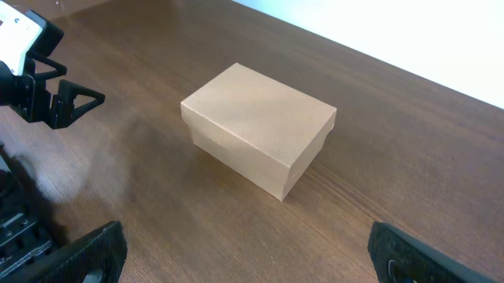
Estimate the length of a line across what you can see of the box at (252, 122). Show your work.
Actual span ≈ 15.9 cm
Edges: (226, 163), (279, 83)
Span in pixels = sqrt((279 - 226)^2 + (163 - 83)^2) = 96 px
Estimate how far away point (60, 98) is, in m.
0.338
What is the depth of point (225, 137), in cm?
37.3
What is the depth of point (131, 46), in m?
0.683
